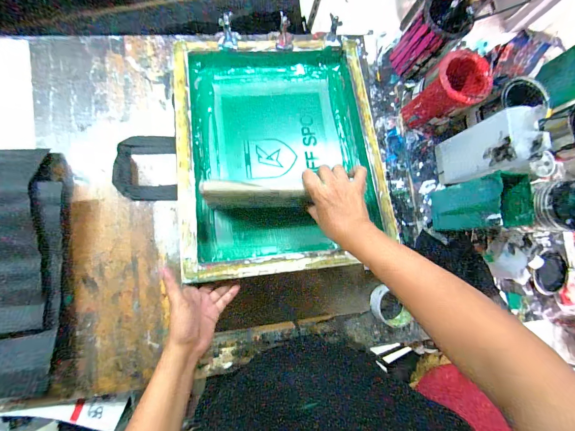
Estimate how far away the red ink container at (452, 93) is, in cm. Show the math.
Edges: (400, 111), (492, 74)
Real span: about 21.8 cm
Span in pixels = sqrt((492 - 400)^2 + (111 - 74)^2) = 99 px
Focal length: about 280 px
Depth = focal length * real span / span in pixels = 280 * 21.8 / 99 = 61.7 cm
